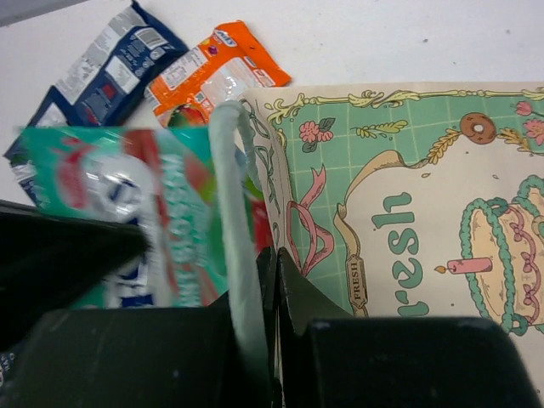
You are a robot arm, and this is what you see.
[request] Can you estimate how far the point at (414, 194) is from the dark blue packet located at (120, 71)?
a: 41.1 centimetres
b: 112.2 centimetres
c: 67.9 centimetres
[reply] a
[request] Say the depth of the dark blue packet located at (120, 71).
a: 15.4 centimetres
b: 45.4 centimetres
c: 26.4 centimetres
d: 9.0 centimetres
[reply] b
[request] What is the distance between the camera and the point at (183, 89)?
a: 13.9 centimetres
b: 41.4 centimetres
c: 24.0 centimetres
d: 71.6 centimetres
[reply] b
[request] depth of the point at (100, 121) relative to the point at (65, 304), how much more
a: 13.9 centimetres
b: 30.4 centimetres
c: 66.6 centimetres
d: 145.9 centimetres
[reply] b
